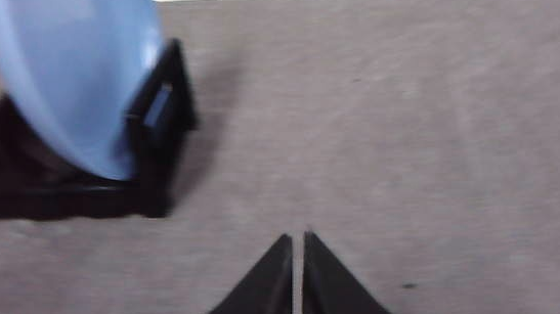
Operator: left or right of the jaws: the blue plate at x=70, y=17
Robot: left
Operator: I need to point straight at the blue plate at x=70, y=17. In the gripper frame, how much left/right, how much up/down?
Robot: 14.6 centimeters left, 3.7 centimeters up
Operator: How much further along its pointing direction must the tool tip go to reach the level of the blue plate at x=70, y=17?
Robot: 20.3 centimeters
